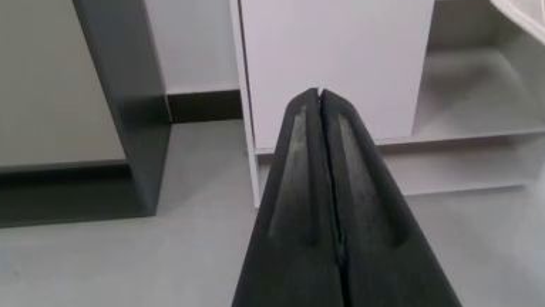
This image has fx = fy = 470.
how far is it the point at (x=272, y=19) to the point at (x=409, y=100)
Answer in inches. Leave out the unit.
9

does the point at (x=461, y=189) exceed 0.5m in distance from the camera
Yep

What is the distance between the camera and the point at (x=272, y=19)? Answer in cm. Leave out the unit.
53

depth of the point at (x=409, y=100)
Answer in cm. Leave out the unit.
62

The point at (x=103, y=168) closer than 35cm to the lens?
Nope

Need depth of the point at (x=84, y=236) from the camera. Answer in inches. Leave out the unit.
29

